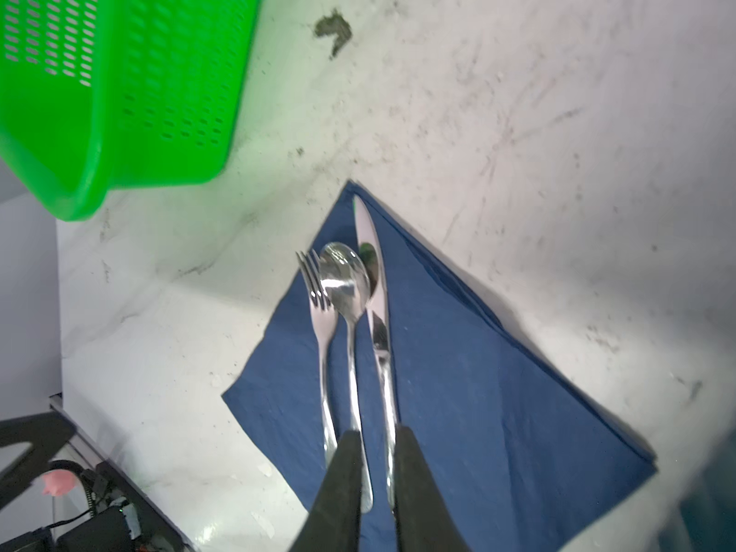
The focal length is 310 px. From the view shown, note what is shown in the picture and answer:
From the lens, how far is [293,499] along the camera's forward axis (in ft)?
0.81

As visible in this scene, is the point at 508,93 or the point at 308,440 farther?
the point at 308,440

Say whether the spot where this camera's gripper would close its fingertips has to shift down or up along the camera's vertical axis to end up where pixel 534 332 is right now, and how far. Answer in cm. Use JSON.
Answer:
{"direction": "up", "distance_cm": 2.2}

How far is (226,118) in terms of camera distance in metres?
0.23

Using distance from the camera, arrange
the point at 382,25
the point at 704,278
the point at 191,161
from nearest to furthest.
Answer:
the point at 704,278 → the point at 382,25 → the point at 191,161

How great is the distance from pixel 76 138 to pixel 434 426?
0.38 metres

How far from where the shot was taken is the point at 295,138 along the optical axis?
0.22 metres

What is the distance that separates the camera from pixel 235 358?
0.27m

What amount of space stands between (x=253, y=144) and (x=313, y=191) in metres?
0.07

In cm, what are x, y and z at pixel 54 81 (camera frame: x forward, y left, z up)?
(29.8, 30.2, 17.6)

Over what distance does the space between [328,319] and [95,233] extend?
0.39m

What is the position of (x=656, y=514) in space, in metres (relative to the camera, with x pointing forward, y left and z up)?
(0.131, -0.122, -0.094)

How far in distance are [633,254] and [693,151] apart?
0.134ft

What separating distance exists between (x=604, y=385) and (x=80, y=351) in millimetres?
622

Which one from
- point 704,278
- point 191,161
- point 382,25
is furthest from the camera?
point 191,161

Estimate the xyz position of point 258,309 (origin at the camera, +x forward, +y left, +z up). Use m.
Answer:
(0.252, 0.088, -0.025)

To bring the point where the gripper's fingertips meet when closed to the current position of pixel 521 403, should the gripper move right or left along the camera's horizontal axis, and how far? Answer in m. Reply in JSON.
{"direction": "right", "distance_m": 0.074}

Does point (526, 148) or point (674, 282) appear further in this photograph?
point (526, 148)

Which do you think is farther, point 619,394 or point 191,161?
point 191,161

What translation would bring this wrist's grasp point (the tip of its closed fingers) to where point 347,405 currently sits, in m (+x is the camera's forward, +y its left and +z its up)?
(0.113, 0.014, -0.032)

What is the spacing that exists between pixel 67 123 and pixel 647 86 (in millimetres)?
442

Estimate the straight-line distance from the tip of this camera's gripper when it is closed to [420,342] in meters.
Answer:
0.09

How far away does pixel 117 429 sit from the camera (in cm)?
41.1

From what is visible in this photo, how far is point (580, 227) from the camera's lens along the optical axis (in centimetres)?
13.6

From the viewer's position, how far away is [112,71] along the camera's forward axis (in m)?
0.15

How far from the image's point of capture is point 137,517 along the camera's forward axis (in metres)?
0.38

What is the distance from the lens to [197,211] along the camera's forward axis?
28.6cm
